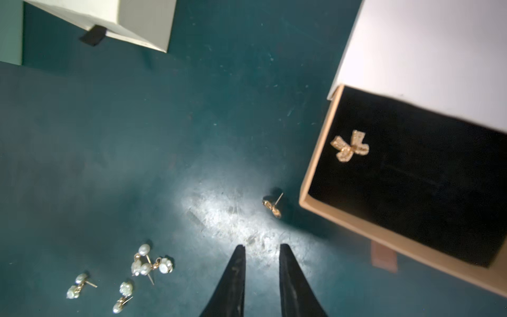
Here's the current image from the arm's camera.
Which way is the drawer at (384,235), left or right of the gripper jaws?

right

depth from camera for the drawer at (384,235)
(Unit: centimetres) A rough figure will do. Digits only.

8

